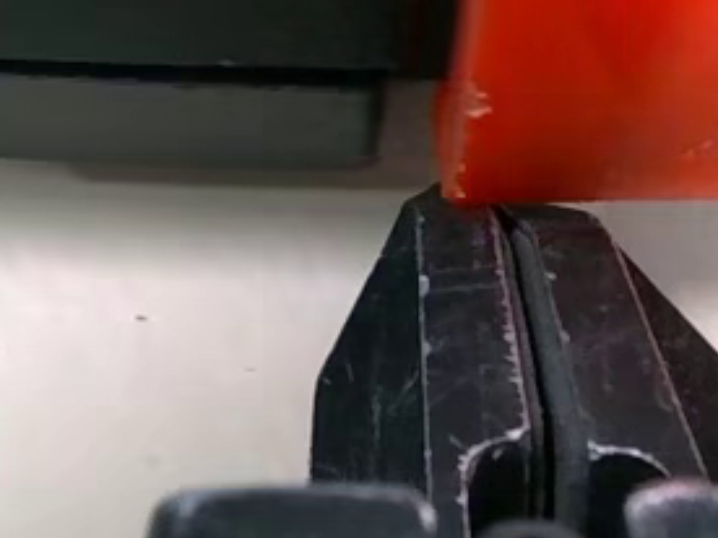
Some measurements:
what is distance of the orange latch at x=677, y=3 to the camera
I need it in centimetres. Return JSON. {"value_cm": 6.0}
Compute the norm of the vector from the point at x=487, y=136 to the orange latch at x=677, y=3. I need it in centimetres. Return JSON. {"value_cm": 1.7}
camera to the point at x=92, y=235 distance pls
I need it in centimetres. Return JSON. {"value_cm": 11.1}
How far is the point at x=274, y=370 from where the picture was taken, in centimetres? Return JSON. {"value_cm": 10.5}
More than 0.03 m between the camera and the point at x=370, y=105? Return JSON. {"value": true}
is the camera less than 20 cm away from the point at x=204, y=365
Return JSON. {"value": true}
